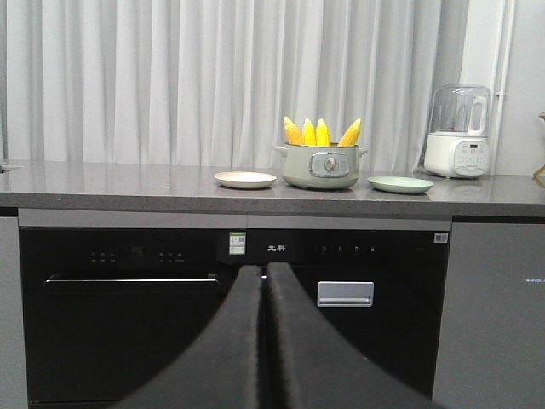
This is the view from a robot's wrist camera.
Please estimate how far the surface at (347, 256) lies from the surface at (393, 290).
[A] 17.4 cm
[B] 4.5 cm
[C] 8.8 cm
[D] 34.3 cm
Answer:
A
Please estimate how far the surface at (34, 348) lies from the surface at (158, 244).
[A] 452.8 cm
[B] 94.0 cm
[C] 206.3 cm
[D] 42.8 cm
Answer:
D
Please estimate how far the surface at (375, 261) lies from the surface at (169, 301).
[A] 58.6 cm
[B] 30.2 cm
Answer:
A
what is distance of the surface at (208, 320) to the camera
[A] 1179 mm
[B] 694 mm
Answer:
A
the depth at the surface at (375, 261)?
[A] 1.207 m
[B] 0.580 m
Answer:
A
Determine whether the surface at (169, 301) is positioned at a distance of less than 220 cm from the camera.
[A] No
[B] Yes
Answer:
B
